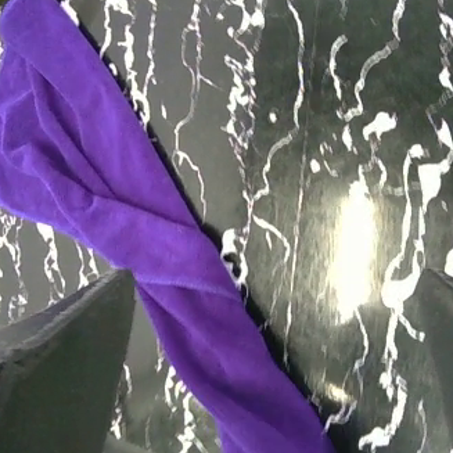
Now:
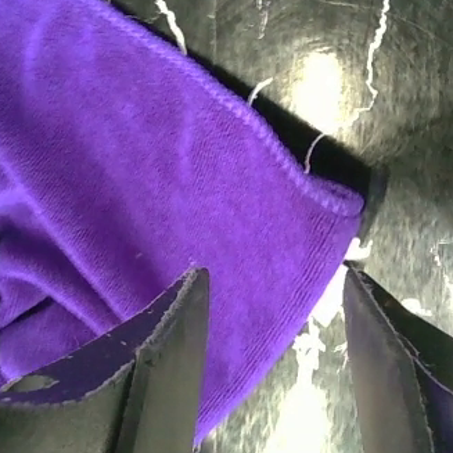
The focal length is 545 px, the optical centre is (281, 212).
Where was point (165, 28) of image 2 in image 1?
[291, 19]
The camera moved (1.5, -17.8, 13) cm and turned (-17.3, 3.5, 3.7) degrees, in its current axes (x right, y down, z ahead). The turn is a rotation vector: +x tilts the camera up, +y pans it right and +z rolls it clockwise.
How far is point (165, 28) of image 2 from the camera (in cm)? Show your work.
Match in image 1: (291, 19)
Lens distortion: small
Without the rotation = (291, 19) rotated by (17.3, -3.5, -3.7) degrees = (236, -195)
Disparity in y = -195 - 28 = -223 px
Pixels from centre = -195 - 212 = -407 px
Depth = (focal length * move down - pixels from centre * move ahead) / disparity = (545 * (-17.8) - (-407) * 13) / (-223) = (-9701 - (-5291)) / (-223) = -4410 / (-223) = 19.8 cm
